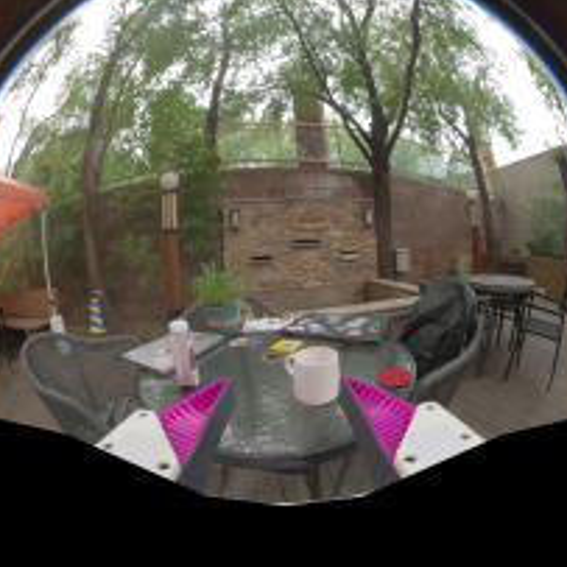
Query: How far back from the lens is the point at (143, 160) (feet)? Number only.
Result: 8.3
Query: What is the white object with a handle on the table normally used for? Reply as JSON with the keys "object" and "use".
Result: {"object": "mug", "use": "holding drinks such as coffee or tea"}
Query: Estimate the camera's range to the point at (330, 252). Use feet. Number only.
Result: 12.7
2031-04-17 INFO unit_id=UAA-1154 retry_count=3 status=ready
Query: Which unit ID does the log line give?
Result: The log line gives the unit ID as UAA-1154.
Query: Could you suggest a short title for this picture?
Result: Patio Table Beneath the Trees
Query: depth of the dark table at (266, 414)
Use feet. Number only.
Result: 1.4
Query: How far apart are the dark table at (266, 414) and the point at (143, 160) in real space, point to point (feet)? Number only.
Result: 11.0
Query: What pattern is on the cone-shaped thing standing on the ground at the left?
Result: Blue and yellow stripes
